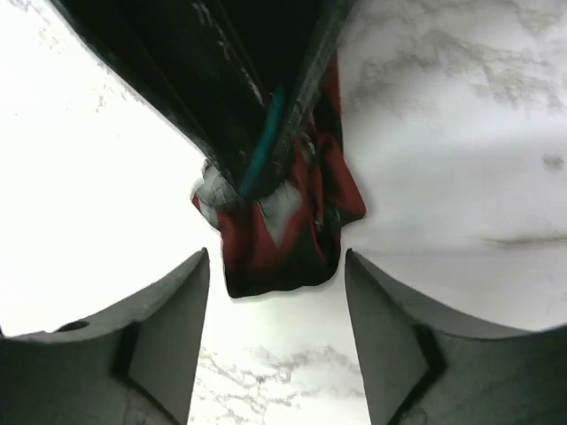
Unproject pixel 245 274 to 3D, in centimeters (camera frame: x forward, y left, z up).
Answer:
(13.2, 1.4, -2.3)

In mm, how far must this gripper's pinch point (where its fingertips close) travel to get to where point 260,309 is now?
42

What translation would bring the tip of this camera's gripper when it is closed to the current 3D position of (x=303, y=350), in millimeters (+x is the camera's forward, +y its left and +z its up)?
(30, -13, -50)

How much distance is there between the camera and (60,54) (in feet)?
0.538

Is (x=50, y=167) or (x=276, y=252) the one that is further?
(x=50, y=167)

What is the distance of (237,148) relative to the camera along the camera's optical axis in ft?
0.346

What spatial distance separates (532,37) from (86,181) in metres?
0.204

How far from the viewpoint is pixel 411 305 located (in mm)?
88

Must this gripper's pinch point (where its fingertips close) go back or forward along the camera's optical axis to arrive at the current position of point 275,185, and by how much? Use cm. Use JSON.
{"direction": "back", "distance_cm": 3.2}

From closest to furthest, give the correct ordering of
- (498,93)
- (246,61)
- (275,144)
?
(246,61), (275,144), (498,93)

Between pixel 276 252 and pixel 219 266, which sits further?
pixel 219 266

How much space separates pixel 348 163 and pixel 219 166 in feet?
0.199

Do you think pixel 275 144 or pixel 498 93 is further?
pixel 498 93

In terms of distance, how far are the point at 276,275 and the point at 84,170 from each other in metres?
0.122

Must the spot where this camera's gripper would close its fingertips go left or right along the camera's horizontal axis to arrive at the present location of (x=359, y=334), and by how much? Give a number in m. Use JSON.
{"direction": "right", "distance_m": 0.032}

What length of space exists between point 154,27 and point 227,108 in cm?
2.6

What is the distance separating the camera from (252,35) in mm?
80

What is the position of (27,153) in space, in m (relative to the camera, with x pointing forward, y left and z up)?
(0.186, 0.138, 0.032)

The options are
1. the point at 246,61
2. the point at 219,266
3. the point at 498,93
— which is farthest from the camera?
the point at 219,266

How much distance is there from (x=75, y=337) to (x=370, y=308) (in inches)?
3.42

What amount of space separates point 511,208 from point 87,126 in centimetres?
19.6

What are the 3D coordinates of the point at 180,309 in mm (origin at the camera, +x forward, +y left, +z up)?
(111, 33, -31)

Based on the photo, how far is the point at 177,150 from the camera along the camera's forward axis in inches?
6.45

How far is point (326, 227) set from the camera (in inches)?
5.10

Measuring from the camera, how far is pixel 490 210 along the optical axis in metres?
0.138

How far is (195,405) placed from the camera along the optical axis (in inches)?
8.27

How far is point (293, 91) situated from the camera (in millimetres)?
93
